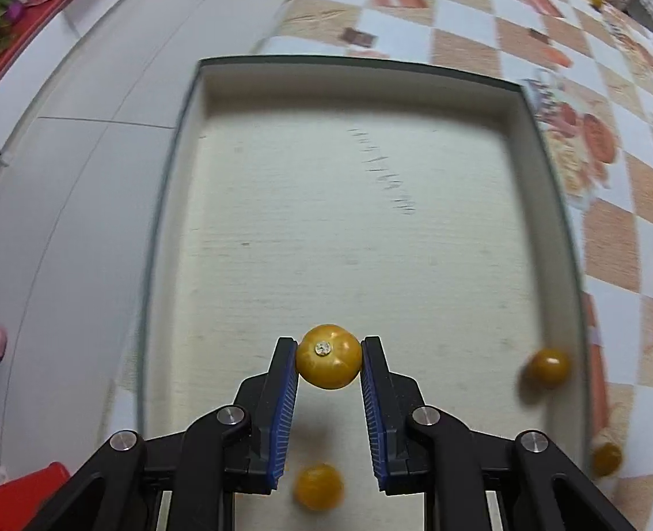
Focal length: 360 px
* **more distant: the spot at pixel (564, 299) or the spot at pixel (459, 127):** the spot at pixel (459, 127)
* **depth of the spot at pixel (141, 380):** 131mm
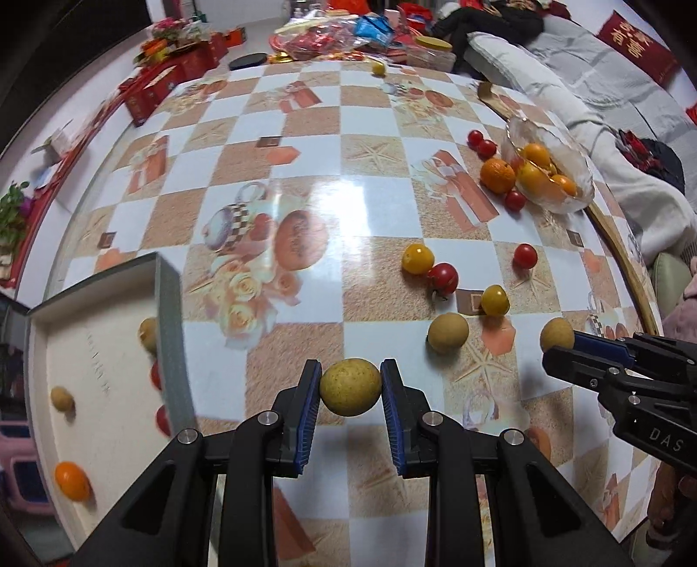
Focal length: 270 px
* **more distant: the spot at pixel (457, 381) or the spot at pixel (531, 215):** the spot at pixel (531, 215)
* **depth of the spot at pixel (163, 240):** 195mm
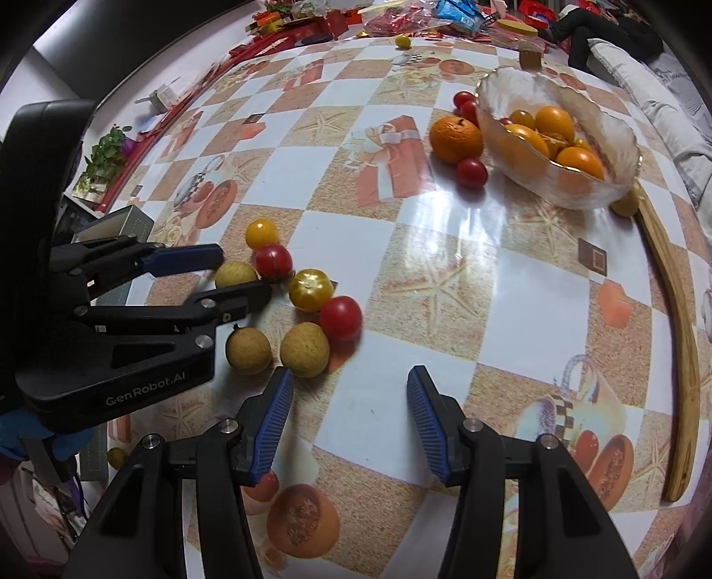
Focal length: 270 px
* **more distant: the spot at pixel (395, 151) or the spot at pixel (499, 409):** the spot at pixel (395, 151)
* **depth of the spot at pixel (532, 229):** 134mm
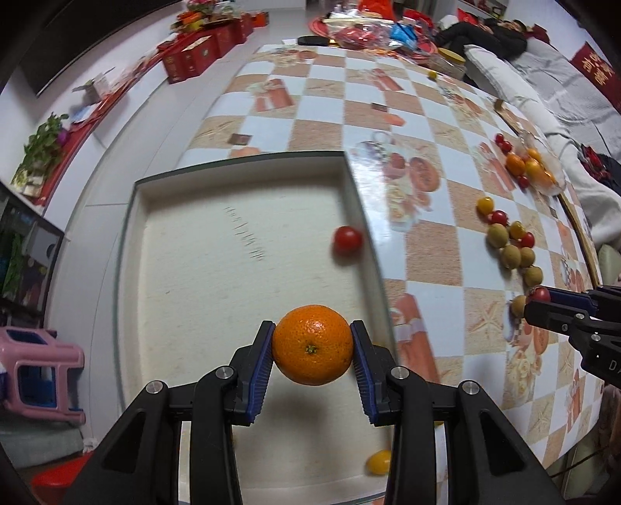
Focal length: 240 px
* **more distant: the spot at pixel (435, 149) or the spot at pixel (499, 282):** the spot at pixel (435, 149)
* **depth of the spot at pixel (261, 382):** 83mm
